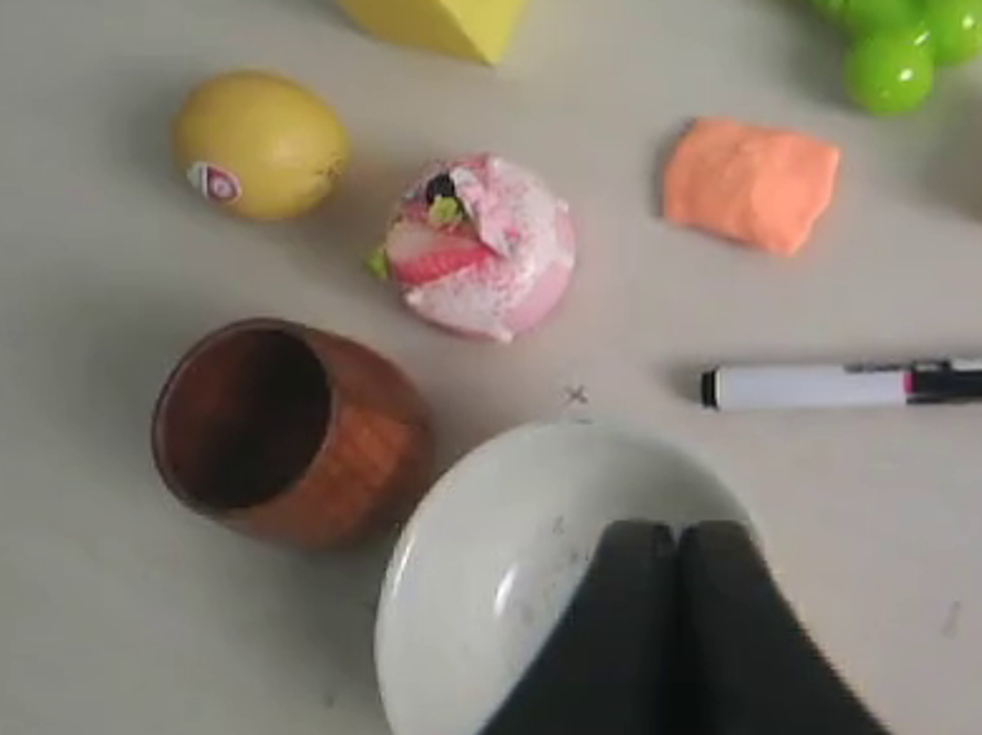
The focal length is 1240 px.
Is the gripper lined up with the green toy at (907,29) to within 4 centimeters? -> No
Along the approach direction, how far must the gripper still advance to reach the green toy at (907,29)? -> 13.4 inches
